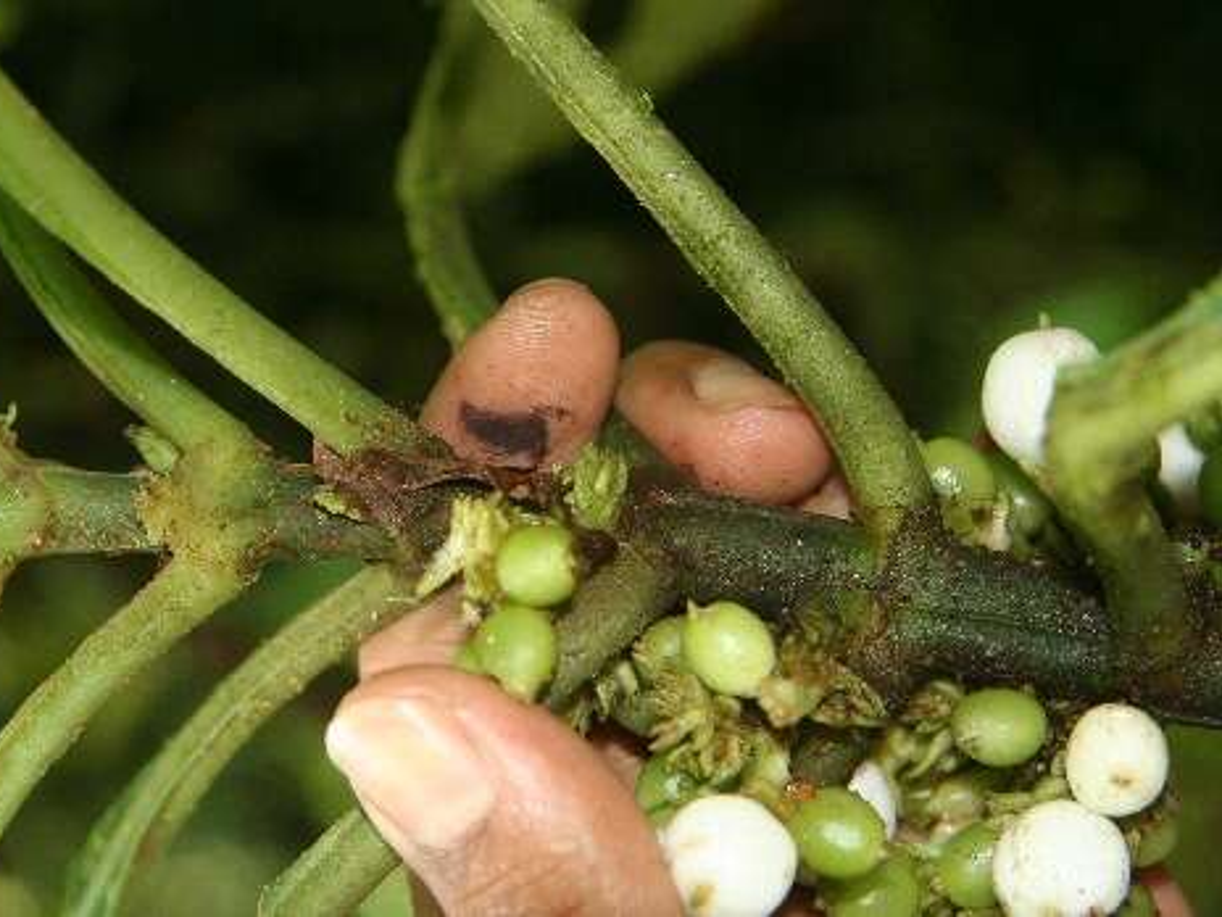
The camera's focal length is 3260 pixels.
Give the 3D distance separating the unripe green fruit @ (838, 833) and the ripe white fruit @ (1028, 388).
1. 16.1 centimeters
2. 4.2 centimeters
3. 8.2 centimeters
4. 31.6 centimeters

2. 4.2 centimeters

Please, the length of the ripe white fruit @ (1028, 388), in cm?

1.1 centimeters

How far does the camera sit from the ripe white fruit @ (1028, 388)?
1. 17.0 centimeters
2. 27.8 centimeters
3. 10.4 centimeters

2. 27.8 centimeters

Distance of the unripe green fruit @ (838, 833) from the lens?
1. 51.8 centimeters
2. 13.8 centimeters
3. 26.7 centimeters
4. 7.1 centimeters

3. 26.7 centimeters

